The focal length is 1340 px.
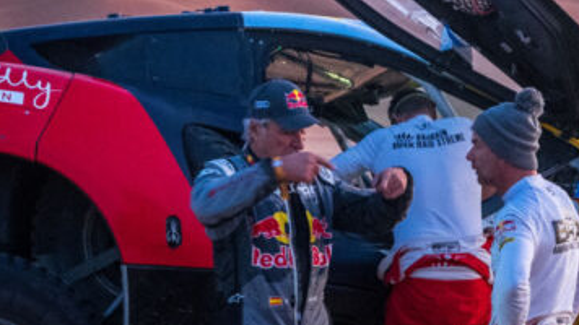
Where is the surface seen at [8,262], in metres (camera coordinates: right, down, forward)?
(-1.00, 0.36, 4.87)

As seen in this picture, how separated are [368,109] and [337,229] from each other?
1182mm

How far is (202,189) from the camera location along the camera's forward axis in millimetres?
4287

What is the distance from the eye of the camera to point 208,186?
168 inches

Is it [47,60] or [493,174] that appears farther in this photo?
[47,60]

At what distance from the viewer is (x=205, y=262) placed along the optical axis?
4958 mm

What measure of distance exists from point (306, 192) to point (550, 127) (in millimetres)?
1577

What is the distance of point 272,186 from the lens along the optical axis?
4158mm

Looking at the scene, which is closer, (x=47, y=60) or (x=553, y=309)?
(x=553, y=309)

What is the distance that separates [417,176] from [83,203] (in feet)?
4.32

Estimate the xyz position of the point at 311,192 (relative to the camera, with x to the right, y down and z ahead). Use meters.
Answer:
(0.07, 0.10, 4.51)

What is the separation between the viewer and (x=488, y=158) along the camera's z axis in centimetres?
427

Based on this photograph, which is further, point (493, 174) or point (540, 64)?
point (540, 64)

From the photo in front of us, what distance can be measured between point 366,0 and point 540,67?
781mm

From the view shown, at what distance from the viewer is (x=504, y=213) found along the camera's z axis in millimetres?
4132

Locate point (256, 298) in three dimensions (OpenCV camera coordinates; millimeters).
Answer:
(-106, 432, 4268)

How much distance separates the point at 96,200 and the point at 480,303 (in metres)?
1.50

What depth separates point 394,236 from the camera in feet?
17.1

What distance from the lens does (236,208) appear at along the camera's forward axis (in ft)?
13.7

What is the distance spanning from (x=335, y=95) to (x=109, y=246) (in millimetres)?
1212

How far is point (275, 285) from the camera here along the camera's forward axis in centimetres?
429
